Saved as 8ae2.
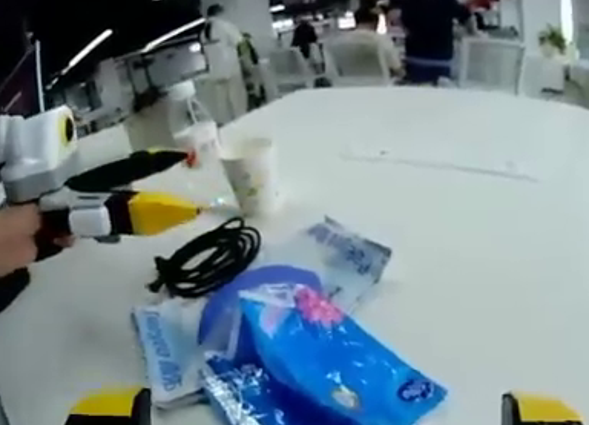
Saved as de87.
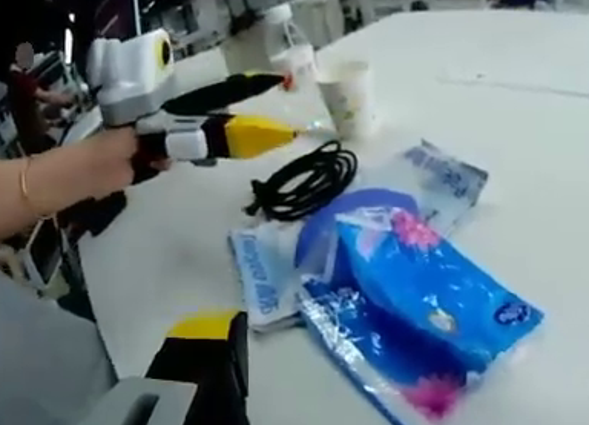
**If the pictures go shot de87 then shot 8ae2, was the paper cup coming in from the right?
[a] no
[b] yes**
b

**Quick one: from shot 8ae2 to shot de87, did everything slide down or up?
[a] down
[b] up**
b

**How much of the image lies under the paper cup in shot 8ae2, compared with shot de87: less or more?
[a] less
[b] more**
a

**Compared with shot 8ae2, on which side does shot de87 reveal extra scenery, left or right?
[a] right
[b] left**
b

